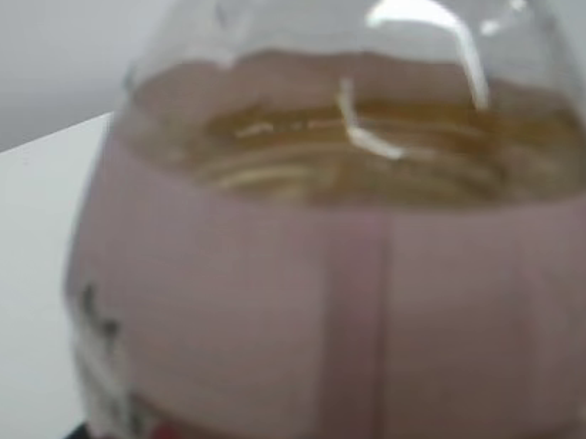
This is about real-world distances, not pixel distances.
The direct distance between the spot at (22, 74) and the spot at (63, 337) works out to 321 mm.
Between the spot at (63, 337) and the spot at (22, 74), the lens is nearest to the spot at (63, 337).
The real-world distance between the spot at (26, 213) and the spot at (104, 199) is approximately 46 mm.
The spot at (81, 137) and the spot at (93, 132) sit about 10 mm from each other.
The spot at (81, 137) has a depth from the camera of 521 mm.
